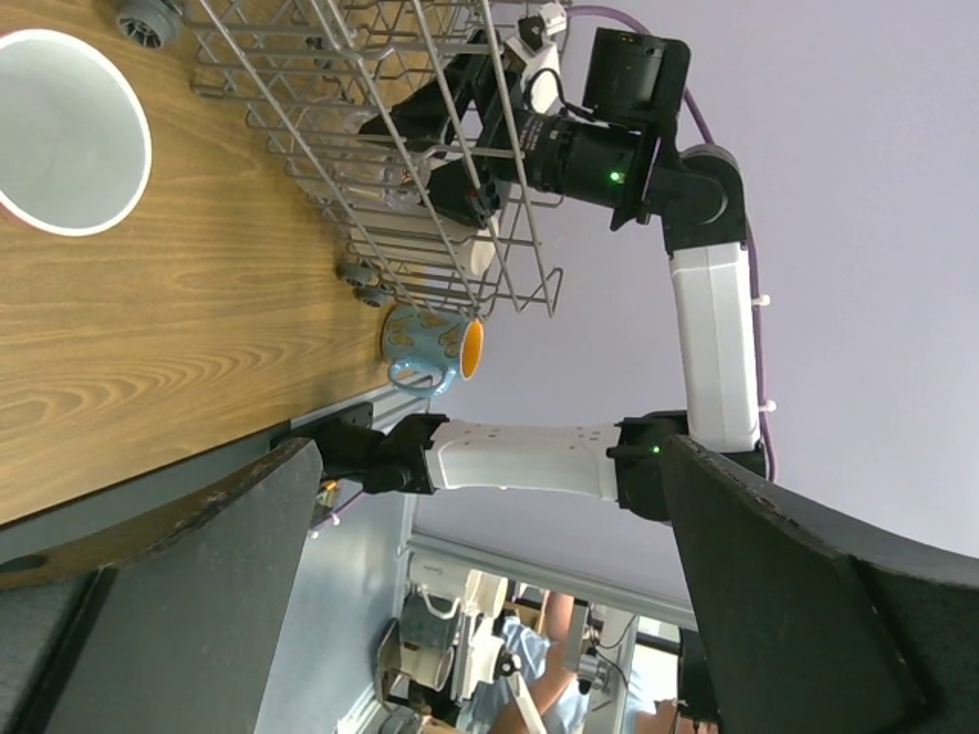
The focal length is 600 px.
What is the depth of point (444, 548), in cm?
99.4
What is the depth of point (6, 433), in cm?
34.9
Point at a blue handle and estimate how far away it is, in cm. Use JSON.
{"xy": [406, 363], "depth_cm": 78.6}
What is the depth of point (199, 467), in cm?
50.5
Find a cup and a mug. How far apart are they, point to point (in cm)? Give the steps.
Cup: at (77, 159), depth: about 29.0 cm
Mug: at (433, 343), depth: about 76.6 cm
Difference across the image: about 14.3 cm
Depth difference = 76.6 - 29.0 = 47.6 cm
Straight-line distance = sqrt(difference across the image^2 + depth difference^2) = sqrt(14.3^2 + 47.6^2) = 49.7 cm
